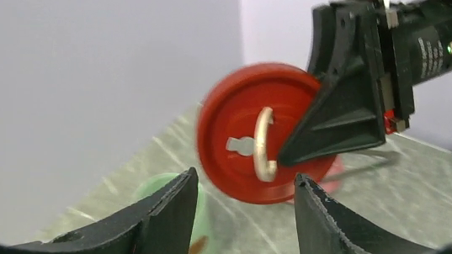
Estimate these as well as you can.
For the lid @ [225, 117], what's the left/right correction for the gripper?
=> left by 2.0cm
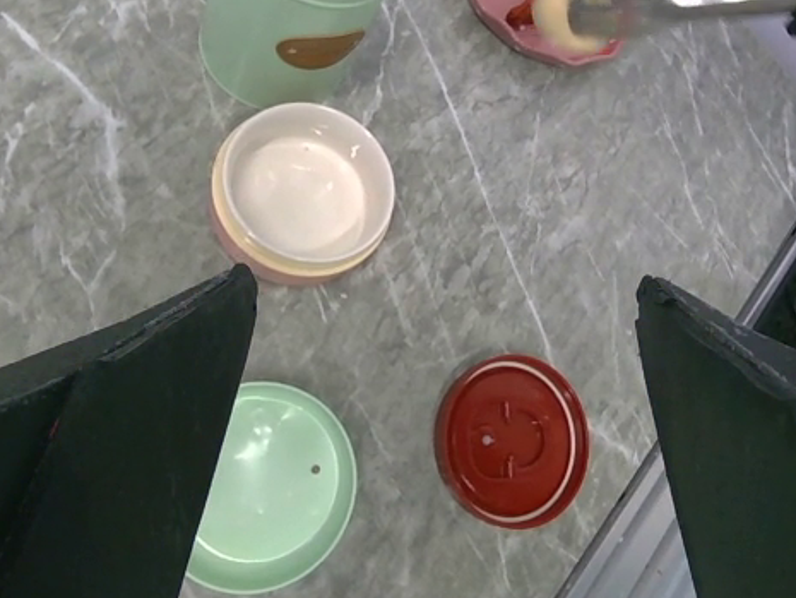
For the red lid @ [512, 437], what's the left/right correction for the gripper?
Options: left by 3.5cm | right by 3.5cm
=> right by 3.5cm
